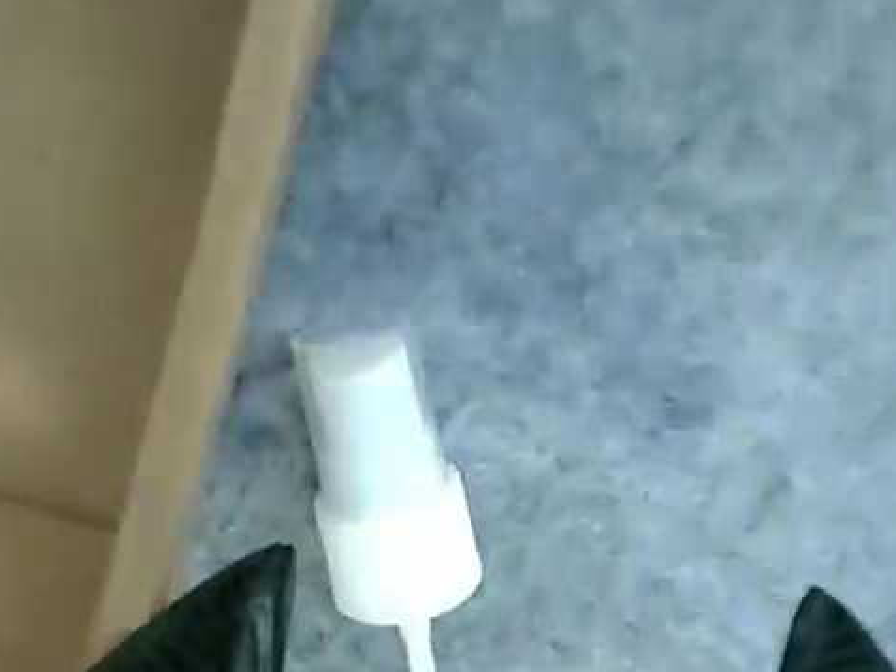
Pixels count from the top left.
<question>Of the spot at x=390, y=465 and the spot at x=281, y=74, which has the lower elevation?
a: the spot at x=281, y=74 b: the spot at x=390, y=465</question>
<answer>b: the spot at x=390, y=465</answer>
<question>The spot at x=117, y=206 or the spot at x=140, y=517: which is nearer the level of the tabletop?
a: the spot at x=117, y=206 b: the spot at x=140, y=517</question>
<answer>a: the spot at x=117, y=206</answer>
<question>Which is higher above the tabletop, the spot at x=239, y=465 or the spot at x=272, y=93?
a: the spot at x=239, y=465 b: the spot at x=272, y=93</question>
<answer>b: the spot at x=272, y=93</answer>
